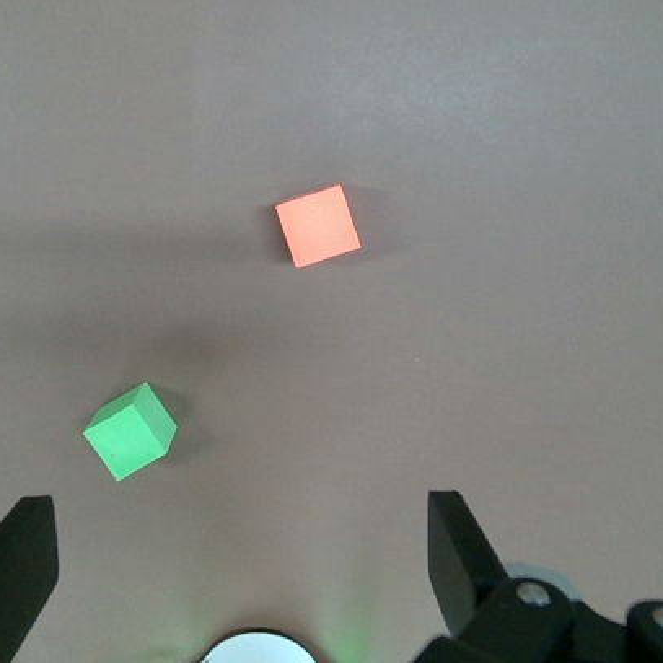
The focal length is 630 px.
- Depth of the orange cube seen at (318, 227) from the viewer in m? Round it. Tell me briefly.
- It's 0.57m away.
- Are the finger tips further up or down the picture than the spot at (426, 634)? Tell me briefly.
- In the picture, the finger tips appear further up.
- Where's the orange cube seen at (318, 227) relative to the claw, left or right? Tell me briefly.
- Right, as far as I can tell.
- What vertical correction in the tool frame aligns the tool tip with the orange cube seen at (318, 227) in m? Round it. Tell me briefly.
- The orange cube seen at (318, 227) is 0.05m up.
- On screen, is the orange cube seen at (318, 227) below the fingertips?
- No.
